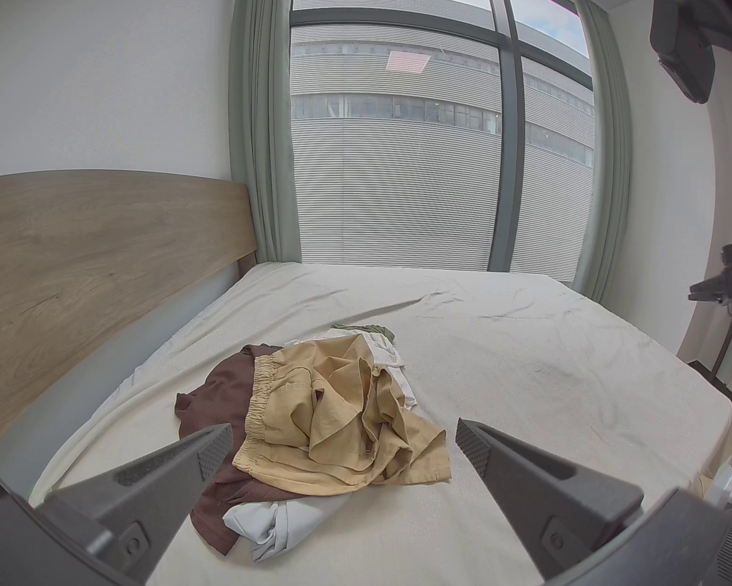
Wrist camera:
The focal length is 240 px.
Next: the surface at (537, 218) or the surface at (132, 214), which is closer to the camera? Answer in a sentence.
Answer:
Between the surface at (132, 214) and the surface at (537, 218), the nearer to the camera turns out to be the surface at (132, 214).
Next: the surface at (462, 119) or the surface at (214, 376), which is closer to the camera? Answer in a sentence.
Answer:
Between the surface at (214, 376) and the surface at (462, 119), the nearer to the camera turns out to be the surface at (214, 376).
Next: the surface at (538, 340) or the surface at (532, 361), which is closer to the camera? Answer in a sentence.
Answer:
Between the surface at (532, 361) and the surface at (538, 340), the nearer to the camera turns out to be the surface at (532, 361).
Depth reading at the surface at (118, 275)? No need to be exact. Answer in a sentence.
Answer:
In camera coordinates, the surface at (118, 275) has a depth of 398 mm.
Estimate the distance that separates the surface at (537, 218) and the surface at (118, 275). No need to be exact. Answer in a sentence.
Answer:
The distance separating the surface at (537, 218) and the surface at (118, 275) is roughly 2147 mm.
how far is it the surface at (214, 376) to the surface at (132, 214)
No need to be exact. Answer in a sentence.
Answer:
From the surface at (214, 376) to the surface at (132, 214) it is 491 mm.
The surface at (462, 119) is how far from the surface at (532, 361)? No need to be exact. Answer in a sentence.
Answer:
The direct distance between the surface at (532, 361) and the surface at (462, 119) works out to 1509 mm.
